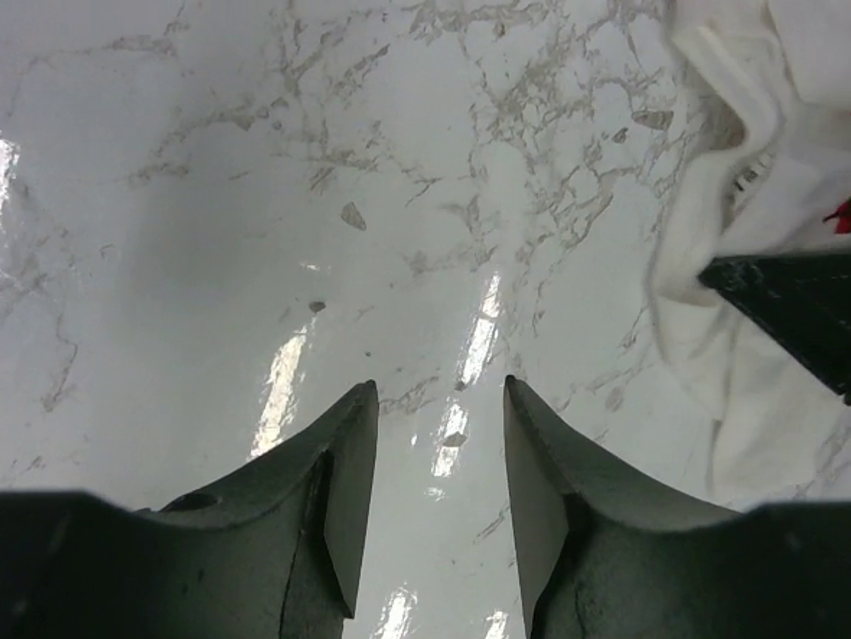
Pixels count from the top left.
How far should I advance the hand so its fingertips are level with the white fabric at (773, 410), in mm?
108 mm.
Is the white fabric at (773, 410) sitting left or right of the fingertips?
Right.
